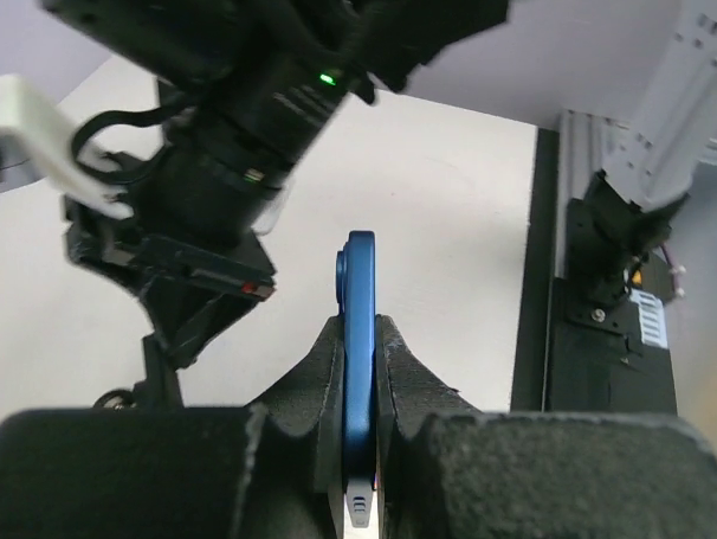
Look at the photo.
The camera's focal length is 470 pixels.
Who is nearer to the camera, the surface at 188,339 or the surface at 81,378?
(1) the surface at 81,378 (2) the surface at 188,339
2
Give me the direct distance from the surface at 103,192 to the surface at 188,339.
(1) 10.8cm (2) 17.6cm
1
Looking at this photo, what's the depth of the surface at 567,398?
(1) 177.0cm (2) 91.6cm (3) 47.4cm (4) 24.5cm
3
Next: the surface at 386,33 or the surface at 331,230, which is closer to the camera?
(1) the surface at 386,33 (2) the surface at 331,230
1
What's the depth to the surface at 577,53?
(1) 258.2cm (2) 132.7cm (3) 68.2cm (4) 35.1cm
3
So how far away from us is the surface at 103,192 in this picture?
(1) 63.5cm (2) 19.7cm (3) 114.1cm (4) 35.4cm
2
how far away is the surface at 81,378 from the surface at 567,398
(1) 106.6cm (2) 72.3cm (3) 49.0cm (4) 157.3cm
3
